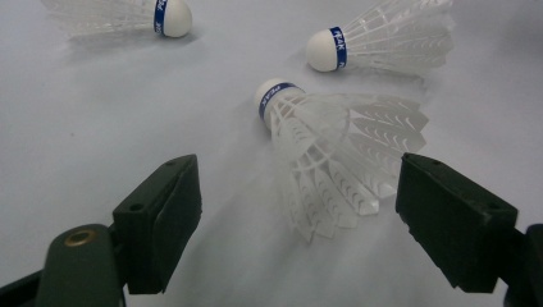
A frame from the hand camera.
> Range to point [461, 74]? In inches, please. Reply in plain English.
Relative to the camera, point [461, 74] sits at a depth of 8.0 in.
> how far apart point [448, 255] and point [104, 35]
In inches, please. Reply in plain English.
The estimated distance from point [104, 35] to point [448, 255] is 9.2 in.
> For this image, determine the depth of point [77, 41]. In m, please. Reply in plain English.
The estimated depth of point [77, 41] from the camera is 0.188 m.
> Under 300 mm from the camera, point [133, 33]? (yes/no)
yes
